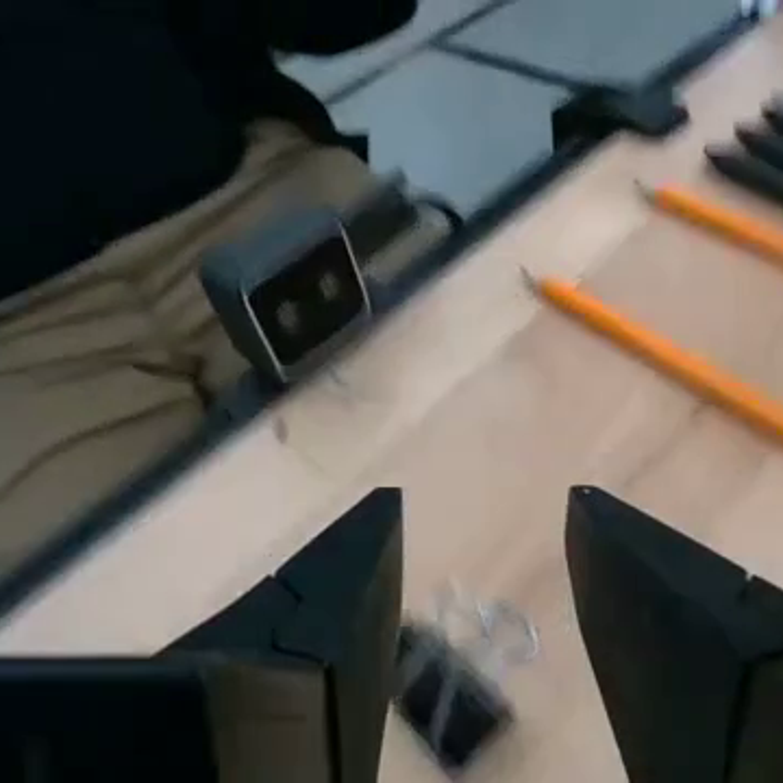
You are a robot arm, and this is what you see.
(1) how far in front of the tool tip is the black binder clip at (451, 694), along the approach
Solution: 3.4 cm in the pointing direction.
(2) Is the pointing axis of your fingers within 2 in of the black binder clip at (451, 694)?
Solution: No
